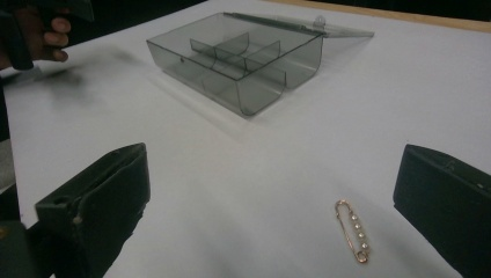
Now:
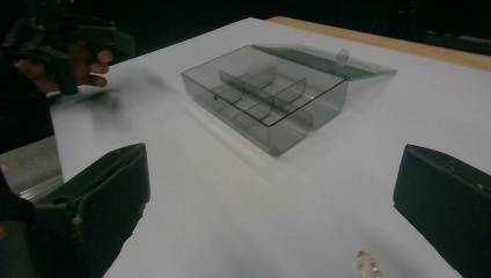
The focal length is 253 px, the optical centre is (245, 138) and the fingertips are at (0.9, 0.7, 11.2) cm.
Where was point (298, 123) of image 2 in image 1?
[272, 84]
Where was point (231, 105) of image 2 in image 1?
[199, 67]
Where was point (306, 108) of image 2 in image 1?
[279, 65]
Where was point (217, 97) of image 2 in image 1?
[183, 59]
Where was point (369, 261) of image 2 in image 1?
[347, 210]
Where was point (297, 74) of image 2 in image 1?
[270, 40]
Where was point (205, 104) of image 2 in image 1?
[174, 74]
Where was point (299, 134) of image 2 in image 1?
[273, 95]
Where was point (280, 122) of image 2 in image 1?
[250, 77]
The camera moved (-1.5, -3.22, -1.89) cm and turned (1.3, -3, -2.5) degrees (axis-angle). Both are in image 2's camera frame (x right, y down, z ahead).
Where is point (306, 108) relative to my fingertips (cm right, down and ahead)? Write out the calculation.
Same point in image 1: (279, 65)
Lens distortion: small
With the camera's turn undone = (279, 65) rotated by (-1.3, 3, 2.5) degrees = (295, 72)
Shift in y = 72 − 108 = -36 px
Pixels from centre = 72 − 138 = -66 px
Depth = (focal length × move down − pixels from centre × move ahead) / shift = (253 × (-3.22) − (-66) × (-1.89)) / (-36) = (-814.66 − 124.74) / (-36) = -939.4 / (-36) = 26.1 cm
Right of the camera = (x − centre x) × depth / focal length = (306 − 245) × 26.1 / 253 = 6.3 cm
Down from the camera = (y − centre y) × depth / focal length = (108 − 138) × 26.1 / 253 = -3.1 cm
Offset = (right, down, depth) − fingertips = (6.3, -3.1, 26.1) − (0.9, 0.7, 11.2) = (5.4, -3.8, 14.9) cm
Between the fingers? no
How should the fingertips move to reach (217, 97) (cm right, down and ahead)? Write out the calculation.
Same point in image 1: (183, 59)
Lens distortion: small
With the camera's turn undone = (183, 59) rotated by (-1.3, 3, 2.5) degrees = (201, 64)
Shift in y = 64 − 97 = -33 px
Pixels from centre = 64 − 138 = -74 px
Depth = (focal length × move down − pixels from centre × move ahead) / shift = (253 × (-3.22) − (-74) × (-1.89)) / (-33) = (-814.66 − 139.86) / (-33) = -954.52 / (-33) = 28.9 cm
Right of the camera = (x − centre x) × depth / focal length = (217 − 245) × 28.9 / 253 = -3.2 cm
Down from the camera = (y − centre y) × depth / focal length = (97 − 138) × 28.9 / 253 = -4.7 cm
Offset = (right, down, depth) − fingertips = (-3.2, -4.7, 28.9) − (0.9, 0.7, 11.2) = (-4.1, -5.4, 17.7) cm
Between the fingers? no
